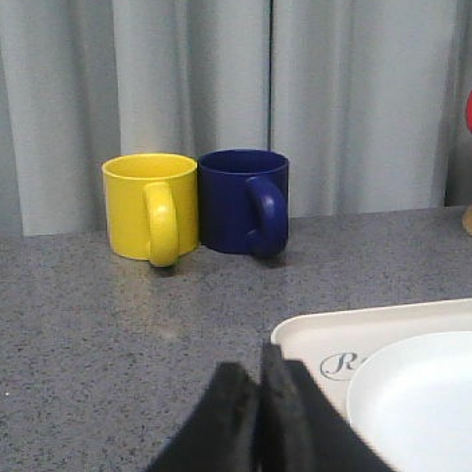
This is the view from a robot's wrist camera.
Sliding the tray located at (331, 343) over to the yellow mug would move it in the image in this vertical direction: up.
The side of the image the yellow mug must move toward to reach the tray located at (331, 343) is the right.
